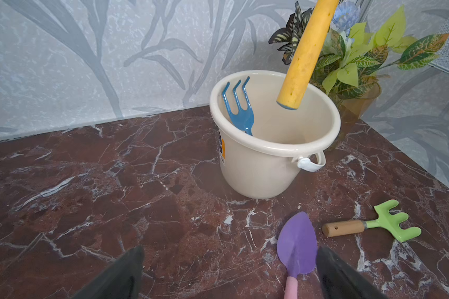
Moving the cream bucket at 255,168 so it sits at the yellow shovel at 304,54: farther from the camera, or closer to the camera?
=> closer
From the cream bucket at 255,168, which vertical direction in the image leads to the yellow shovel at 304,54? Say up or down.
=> up
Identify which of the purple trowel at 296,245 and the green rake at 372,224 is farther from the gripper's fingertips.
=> the green rake
